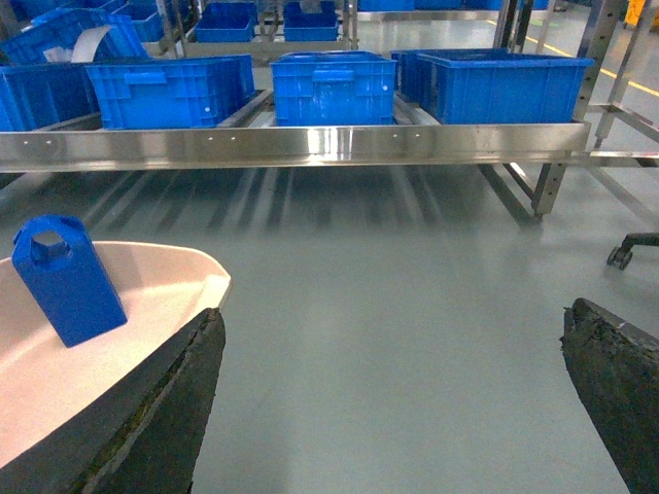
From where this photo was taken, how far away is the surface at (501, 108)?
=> 110.0 centimeters
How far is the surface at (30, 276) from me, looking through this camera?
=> 27.1 centimeters
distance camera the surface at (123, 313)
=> 30.0 centimeters
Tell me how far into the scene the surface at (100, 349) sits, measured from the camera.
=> 28.9 centimeters
